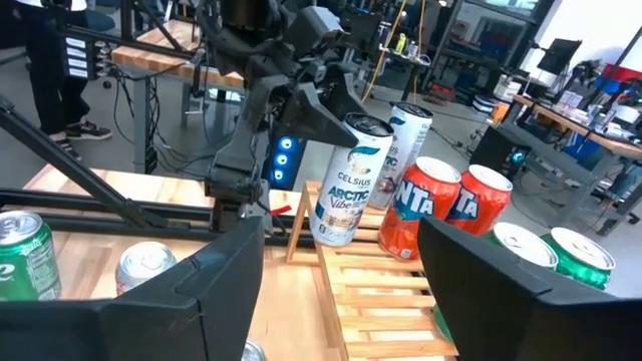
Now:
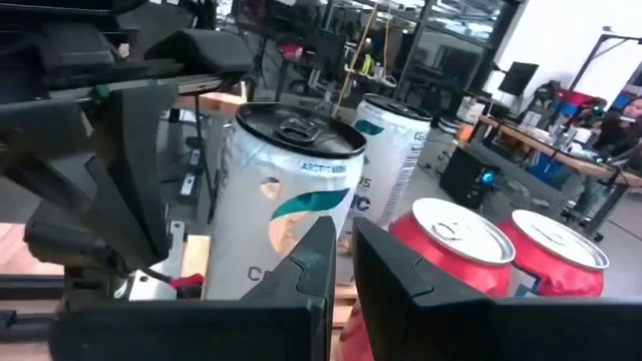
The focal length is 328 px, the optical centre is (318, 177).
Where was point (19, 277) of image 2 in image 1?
[180, 206]
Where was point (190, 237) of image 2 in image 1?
[270, 189]
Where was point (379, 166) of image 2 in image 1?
[403, 142]
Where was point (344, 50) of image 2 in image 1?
[379, 30]
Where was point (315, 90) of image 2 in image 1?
[349, 69]
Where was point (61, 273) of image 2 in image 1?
[204, 205]
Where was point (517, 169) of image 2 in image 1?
[549, 150]
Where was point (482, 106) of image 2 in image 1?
[518, 85]
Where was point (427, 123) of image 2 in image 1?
[431, 119]
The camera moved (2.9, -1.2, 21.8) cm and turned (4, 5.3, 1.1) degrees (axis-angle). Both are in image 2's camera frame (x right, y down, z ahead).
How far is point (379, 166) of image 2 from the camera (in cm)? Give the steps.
Same point in image 1: (403, 142)
Lens distortion: small
Corrected for the turn = (403, 142) rotated by (-4, -5.3, -1.1) degrees = (370, 164)
Shift in x = 370 - 379 = -9 px, too small to triangulate
Depth ≈ 23.3 cm
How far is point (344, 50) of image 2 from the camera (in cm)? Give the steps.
Same point in image 1: (379, 30)
Lens distortion: small
Corrected for the turn = (379, 30) rotated by (-4, -5.3, -1.1) degrees = (344, 57)
Shift in y = 57 - 50 = 7 px, too small to triangulate
Depth ≈ 348.1 cm
